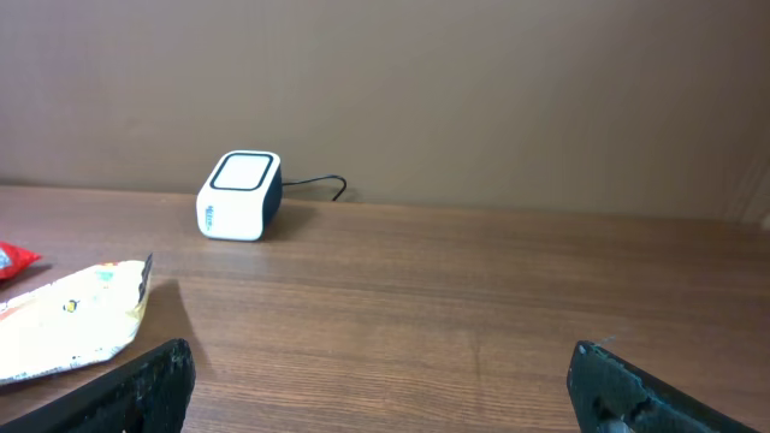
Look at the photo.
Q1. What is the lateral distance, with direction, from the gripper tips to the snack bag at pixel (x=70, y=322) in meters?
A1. About 0.250 metres to the left.

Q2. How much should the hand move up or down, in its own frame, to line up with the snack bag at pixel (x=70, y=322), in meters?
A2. Move 0.136 metres down.

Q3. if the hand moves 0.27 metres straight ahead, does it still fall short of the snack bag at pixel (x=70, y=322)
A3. no

